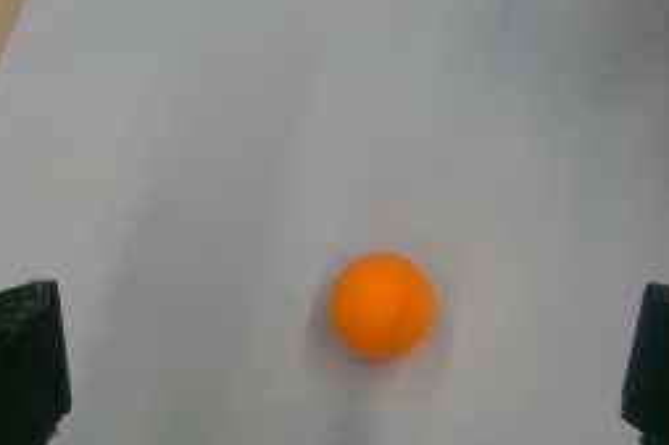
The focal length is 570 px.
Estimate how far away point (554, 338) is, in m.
0.224
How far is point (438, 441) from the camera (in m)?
0.220
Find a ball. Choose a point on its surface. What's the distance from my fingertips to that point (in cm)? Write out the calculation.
Where the fingertips would meet: pixel (343, 301), depth ≈ 11.4 cm
Ball: pixel (380, 304), depth ≈ 20.3 cm
Forward = object depth − fingertip depth = 20.3 − 11.4 = 8.9 cm
Right of the fingertips ≈ 2.1 cm
Down from the fingertips ≈ 0.7 cm
Total distance = √(forward² + right² + down²) = √(8.9² + 2.1² + 0.7²) = 9.2 cm
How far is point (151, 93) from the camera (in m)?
0.304
